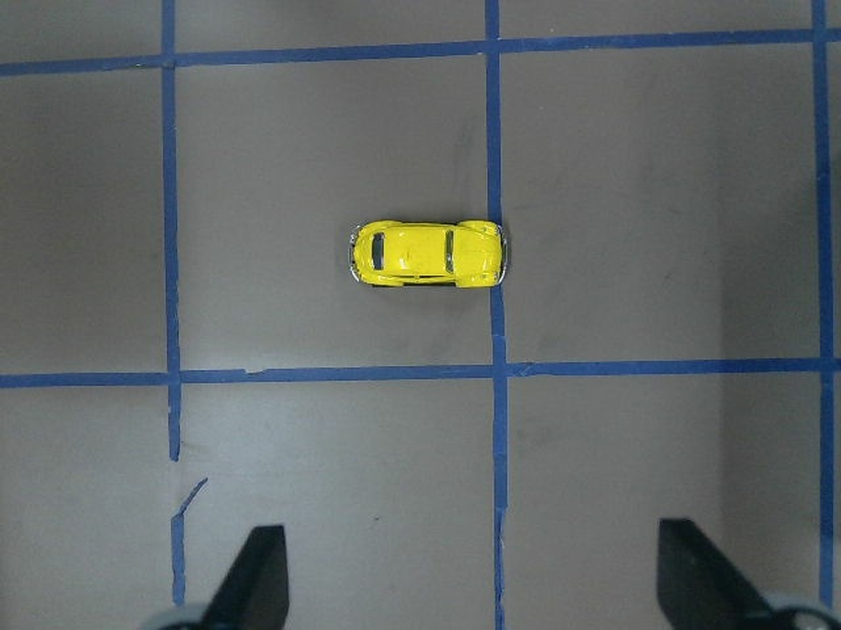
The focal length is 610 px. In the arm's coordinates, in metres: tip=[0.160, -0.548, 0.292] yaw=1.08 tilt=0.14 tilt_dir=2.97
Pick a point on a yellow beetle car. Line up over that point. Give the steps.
Yellow beetle car: at (392, 252)
Spot straight below the gripper: (459, 409)
Offset right in the image ≈ -0.046 m
Offset up in the image ≈ 0.114 m
Image right, in the arm's axes = (cos(yaw), sin(yaw)) = (cos(1.08), sin(1.08)) = (0.471, 0.882)
Image up, in the arm's axes = (-sin(yaw), cos(yaw)) = (-0.882, 0.471)
Move = offset right × image right + offset up × image up = -0.046 × (0.471, 0.882) + 0.114 × (-0.882, 0.471) = (-0.122, 0.013) m
New position = tip + move = (0.160, -0.548) + (-0.122, 0.013) = (0.038, -0.535) m
Distance to move = √((-0.122)² + 0.013²) = 0.123 m
Already lined up (within 0.02 m)? 0.123 ≥ 0.02, so no
